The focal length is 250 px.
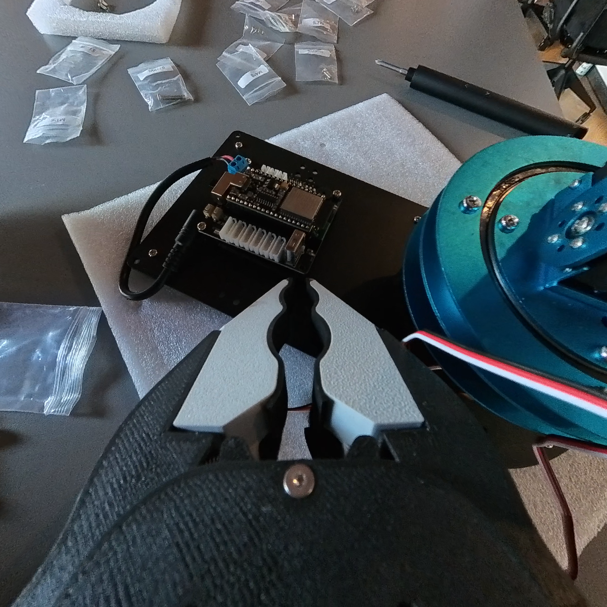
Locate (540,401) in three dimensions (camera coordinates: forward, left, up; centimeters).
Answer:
(7.4, -6.9, -2.8)

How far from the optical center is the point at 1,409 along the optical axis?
13.2 cm

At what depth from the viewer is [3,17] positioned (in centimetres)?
24.4

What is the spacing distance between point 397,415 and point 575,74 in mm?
2946

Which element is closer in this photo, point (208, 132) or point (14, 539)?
point (14, 539)

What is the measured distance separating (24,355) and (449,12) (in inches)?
20.14

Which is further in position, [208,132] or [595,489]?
[208,132]

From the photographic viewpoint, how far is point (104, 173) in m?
0.190

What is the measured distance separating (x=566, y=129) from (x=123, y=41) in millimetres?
407

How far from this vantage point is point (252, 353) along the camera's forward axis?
86 mm

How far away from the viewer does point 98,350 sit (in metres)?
0.147

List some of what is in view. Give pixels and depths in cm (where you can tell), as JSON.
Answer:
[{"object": "white foam sheet", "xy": [345, 131], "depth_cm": 21.4}, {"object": "black power lead", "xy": [141, 229], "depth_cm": 16.2}, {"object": "black screwdriver", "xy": [486, 98], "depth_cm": 22.4}, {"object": "blue turntable", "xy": [466, 275], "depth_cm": 8.5}, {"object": "red-white-black servo cable", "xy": [493, 364]}, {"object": "black circuit board", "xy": [267, 216], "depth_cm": 13.7}]

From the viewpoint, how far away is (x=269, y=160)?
188 mm

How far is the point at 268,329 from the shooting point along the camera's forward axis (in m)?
0.096

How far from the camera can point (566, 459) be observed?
138 millimetres

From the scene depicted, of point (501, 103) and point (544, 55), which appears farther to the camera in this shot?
point (544, 55)

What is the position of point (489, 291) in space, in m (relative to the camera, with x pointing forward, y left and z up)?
(0.084, -0.061, 0.004)

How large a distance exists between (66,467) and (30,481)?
0.053 feet
